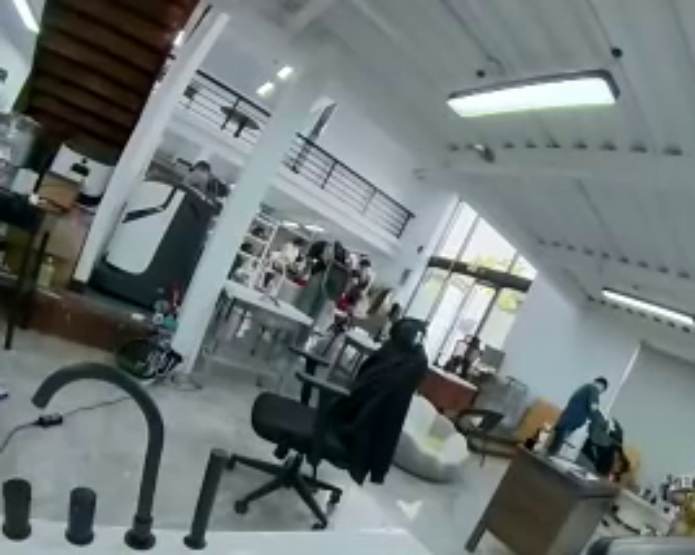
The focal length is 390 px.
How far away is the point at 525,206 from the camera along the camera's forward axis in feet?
12.440

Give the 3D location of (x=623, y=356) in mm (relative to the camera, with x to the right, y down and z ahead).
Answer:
(3069, 759, 3646)

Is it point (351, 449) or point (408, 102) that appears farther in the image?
point (408, 102)

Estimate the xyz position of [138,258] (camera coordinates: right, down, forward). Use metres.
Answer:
(-1.577, -0.197, 3.029)

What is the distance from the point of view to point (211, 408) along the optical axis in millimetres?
2459

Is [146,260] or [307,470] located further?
[146,260]

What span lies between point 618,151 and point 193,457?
3.086 m

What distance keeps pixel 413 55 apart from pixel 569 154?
125.5 centimetres

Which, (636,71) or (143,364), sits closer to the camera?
(636,71)

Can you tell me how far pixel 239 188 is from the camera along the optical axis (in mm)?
2950

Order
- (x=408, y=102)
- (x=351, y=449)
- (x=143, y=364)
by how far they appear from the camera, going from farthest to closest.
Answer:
(x=408, y=102) → (x=143, y=364) → (x=351, y=449)

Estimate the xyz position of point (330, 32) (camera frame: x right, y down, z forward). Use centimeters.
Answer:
(-19.2, -183.4, 293.3)

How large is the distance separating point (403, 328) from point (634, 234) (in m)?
2.548

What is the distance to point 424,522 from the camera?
196.4 centimetres

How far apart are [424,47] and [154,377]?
2.710 metres

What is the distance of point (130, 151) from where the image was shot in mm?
2837

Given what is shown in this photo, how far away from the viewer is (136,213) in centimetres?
305.0

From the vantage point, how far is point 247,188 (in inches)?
116.58

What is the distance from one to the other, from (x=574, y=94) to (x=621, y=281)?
2651mm

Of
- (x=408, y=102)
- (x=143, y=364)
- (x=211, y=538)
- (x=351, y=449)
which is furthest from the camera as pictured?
(x=408, y=102)

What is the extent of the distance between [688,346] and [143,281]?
17.184 feet

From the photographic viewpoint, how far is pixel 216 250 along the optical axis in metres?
2.902

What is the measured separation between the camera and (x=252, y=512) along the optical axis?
5.080ft
